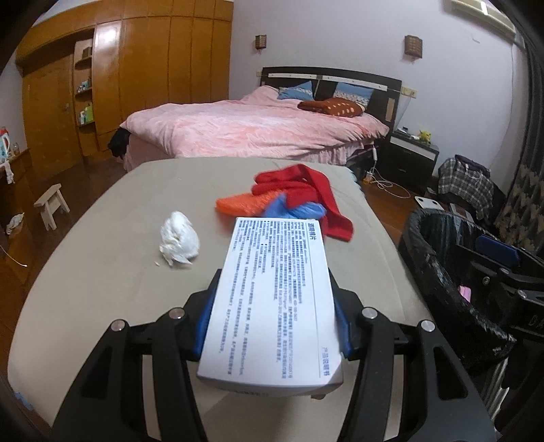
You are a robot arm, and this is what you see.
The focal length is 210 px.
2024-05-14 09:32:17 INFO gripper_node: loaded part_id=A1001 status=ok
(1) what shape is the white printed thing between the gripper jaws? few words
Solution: Rectangular with rounded corners
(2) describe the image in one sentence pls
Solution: A gripper camera looks over a pale tabletop with a white printed item in an orange-trimmed holder up front, a crumpled white item and some colorful packets behind it, and a bed in the background.
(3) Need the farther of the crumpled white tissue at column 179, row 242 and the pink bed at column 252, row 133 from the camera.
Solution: The pink bed is farther.
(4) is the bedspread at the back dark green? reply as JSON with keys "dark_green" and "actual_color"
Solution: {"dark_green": false, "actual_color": "pink"}
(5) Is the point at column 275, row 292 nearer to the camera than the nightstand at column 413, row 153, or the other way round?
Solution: Pretty sure it's the point at column 275, row 292.
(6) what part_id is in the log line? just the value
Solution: A1001
